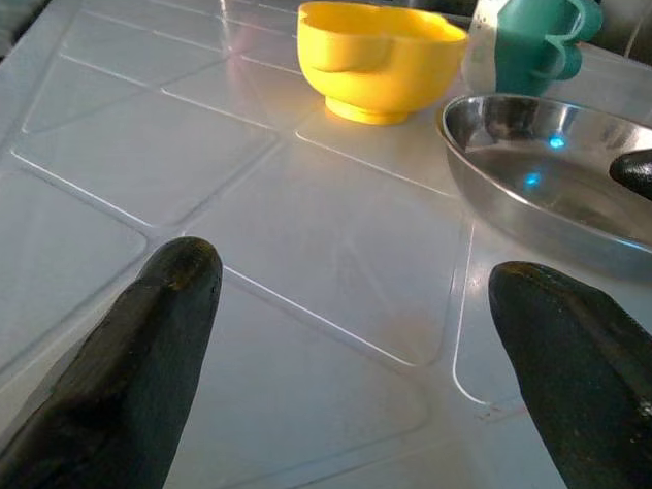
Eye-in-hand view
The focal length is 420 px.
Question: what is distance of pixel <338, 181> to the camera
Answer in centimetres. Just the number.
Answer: 20.8

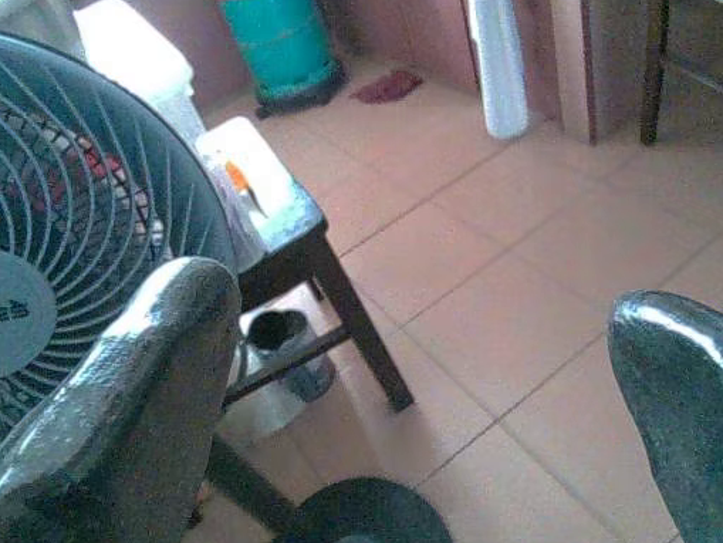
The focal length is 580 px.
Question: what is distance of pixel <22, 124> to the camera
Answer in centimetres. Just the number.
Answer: 26.6

